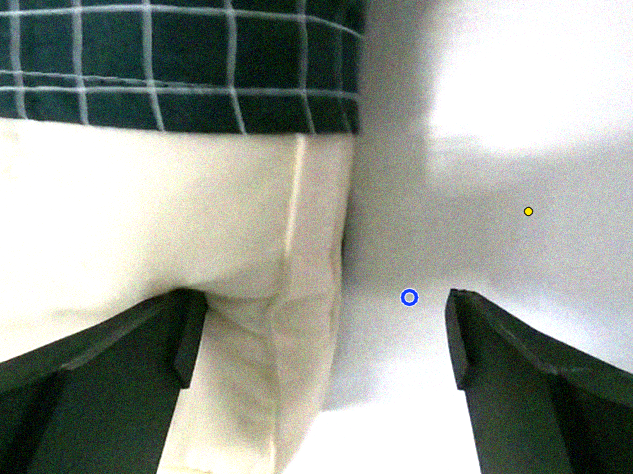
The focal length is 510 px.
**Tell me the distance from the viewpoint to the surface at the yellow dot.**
158 millimetres.

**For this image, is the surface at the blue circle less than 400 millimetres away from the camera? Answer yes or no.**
Yes.

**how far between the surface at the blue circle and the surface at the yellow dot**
52 millimetres.

